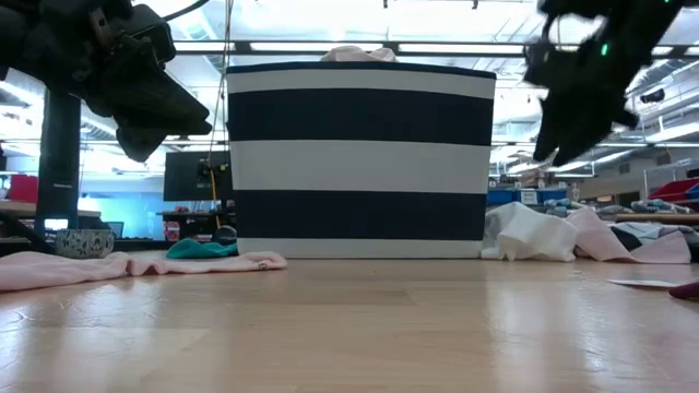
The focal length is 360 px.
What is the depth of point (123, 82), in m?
0.296
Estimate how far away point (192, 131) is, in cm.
34.2
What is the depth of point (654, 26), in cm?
36.0
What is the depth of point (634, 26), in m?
0.364
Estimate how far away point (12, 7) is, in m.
0.310
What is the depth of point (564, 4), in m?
0.379
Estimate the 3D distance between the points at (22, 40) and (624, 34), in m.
0.567
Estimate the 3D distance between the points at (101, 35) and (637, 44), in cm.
49.9
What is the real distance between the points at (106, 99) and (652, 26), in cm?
54.4
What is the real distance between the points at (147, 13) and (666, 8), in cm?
50.9
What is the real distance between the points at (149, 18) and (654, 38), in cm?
50.7
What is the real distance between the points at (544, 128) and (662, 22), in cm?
14.2
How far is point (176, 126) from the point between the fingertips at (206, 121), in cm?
3.2
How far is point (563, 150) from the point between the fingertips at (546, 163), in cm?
3.2
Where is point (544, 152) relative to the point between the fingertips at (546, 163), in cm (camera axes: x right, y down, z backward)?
-1.7, -1.0, 2.7
